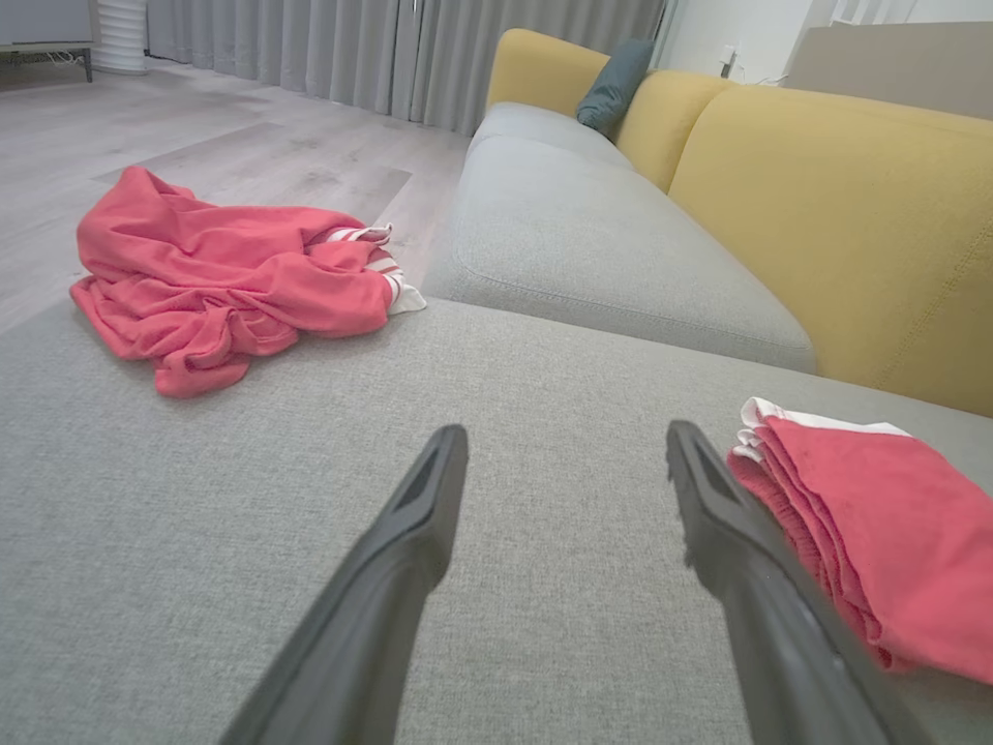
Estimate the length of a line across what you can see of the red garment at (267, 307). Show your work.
Real size ≈ 18.8 cm
Endpoints: (83, 265), (371, 331)
Apparent size = sqrt((371 - 83)^2 + (331 - 265)^2) = 295 px
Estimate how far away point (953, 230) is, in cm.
61.5
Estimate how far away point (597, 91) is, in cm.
230.4
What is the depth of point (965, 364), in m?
0.67
